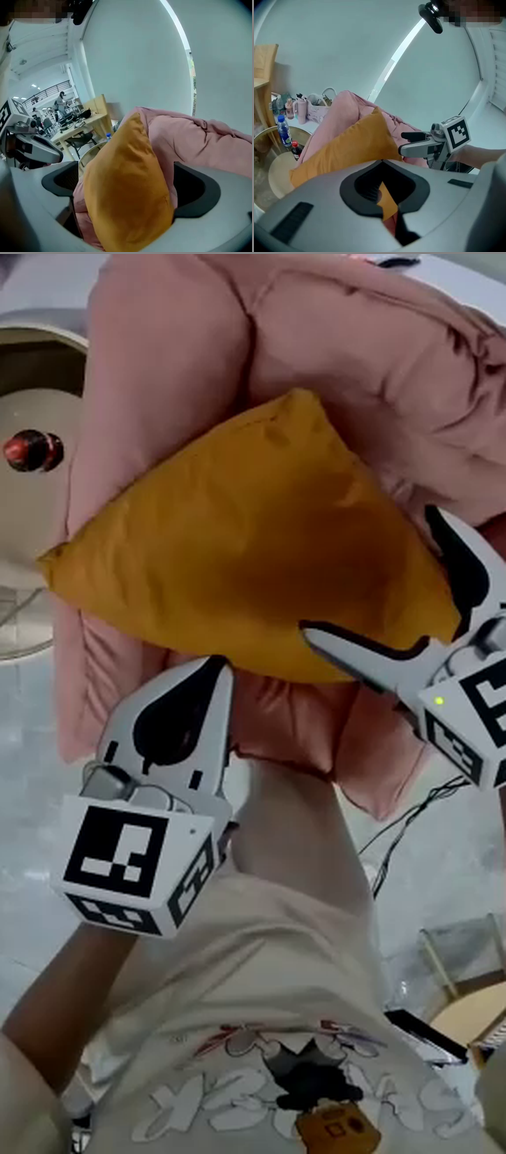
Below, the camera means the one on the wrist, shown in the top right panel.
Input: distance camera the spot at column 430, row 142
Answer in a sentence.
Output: Measured from the camera, the spot at column 430, row 142 is 151 mm away.
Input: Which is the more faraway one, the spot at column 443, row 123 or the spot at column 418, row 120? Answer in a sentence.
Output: Between the spot at column 443, row 123 and the spot at column 418, row 120, the more distant from the lens is the spot at column 418, row 120.
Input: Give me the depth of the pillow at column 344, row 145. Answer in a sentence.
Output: The depth at the pillow at column 344, row 145 is 179 mm.
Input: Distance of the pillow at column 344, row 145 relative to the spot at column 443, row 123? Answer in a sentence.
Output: The segment joining the spot at column 443, row 123 and the pillow at column 344, row 145 has a length of 266 mm.
